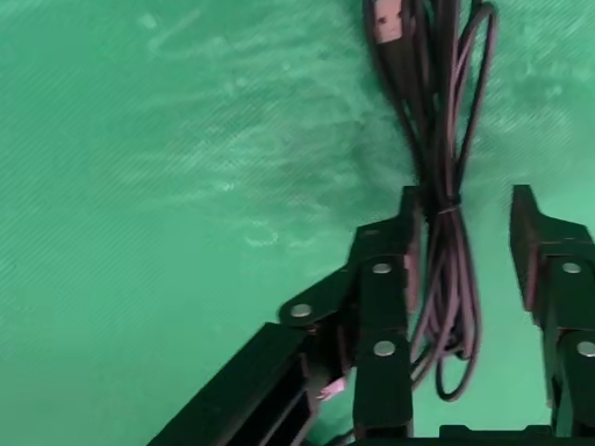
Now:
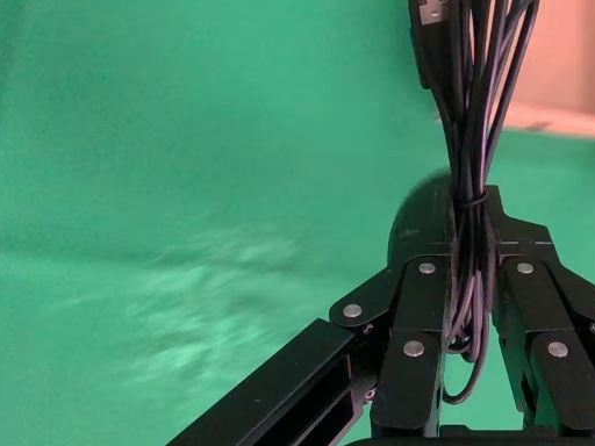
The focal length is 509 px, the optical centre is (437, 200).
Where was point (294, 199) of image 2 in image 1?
out of view
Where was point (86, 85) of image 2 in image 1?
out of view
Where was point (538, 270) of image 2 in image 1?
on the gripper
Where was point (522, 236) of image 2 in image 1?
on the gripper
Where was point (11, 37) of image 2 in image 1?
out of view
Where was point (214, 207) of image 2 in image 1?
out of view
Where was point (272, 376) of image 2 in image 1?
on the gripper
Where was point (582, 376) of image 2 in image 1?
on the gripper
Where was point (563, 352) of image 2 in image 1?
on the gripper
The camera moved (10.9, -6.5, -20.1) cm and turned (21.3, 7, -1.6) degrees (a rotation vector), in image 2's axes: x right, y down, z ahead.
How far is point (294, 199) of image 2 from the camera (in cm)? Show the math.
Same point in image 1: out of view, so can't triangulate
Estimated depth ≈ 31.1 cm
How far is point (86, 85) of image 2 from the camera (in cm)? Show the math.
Same point in image 1: out of view, so can't triangulate
Estimated depth ≈ 28.2 cm
